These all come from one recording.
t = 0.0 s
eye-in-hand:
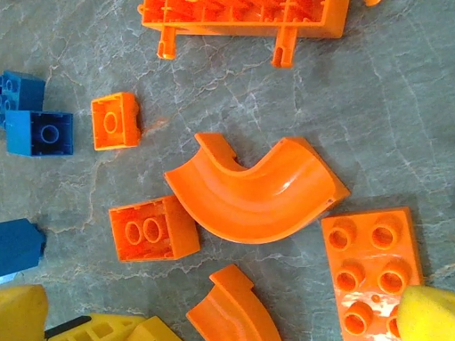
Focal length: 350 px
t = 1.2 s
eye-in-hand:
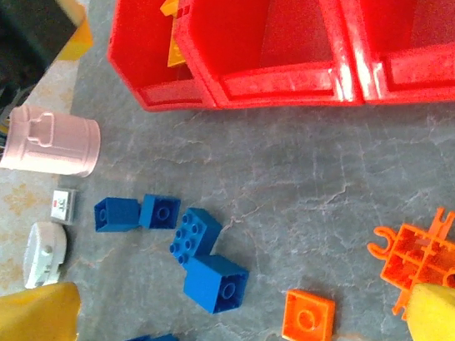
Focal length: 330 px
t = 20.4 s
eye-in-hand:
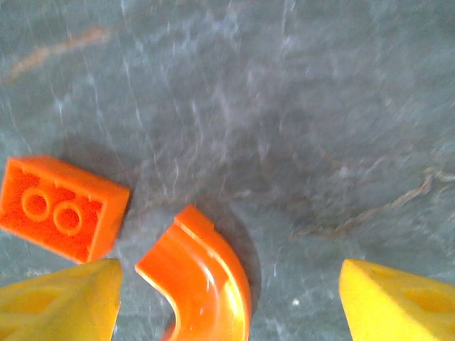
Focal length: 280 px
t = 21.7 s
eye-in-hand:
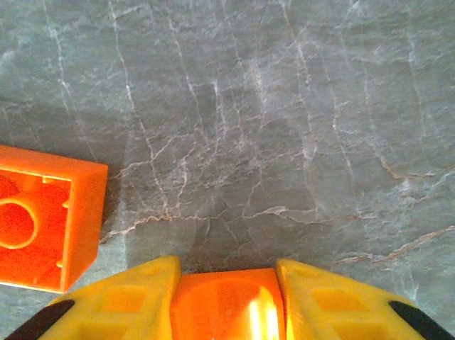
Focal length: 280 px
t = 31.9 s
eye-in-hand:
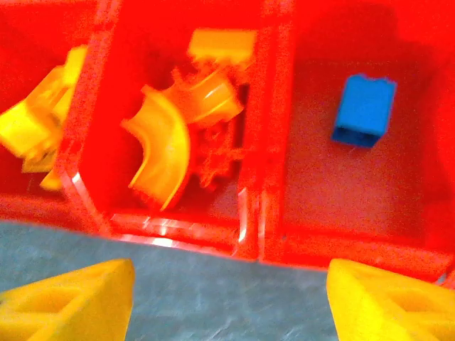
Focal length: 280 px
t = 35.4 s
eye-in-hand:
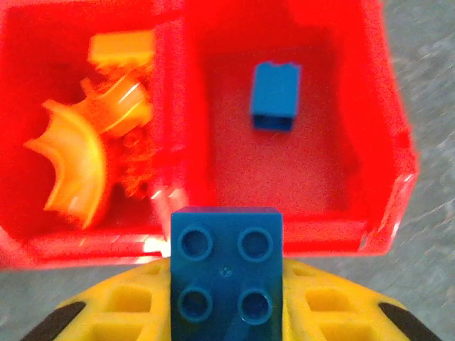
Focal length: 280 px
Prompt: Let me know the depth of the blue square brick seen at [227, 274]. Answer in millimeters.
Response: 76 mm

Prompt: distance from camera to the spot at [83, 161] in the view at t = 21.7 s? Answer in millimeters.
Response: 85 mm

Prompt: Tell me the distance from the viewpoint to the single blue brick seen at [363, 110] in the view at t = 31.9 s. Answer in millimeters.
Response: 190 mm

